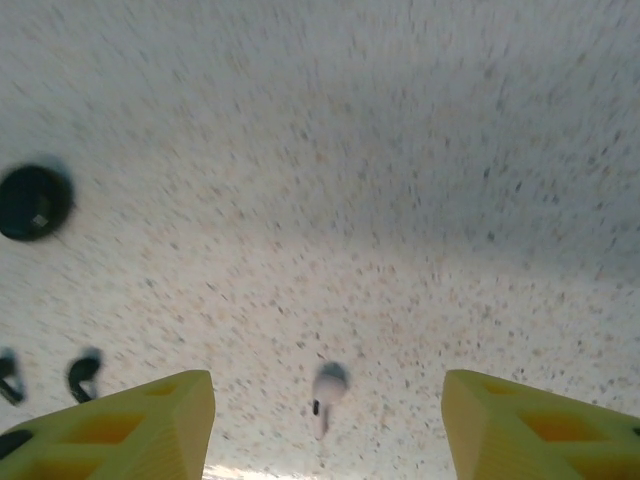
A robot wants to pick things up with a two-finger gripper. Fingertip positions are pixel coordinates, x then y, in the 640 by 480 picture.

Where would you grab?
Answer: [[63, 372], [109, 376]]

